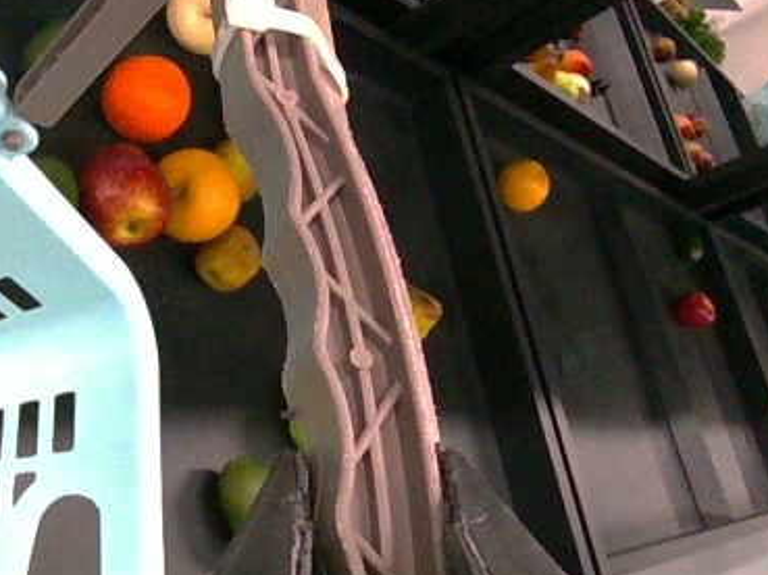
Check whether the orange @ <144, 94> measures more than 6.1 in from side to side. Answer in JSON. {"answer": false}
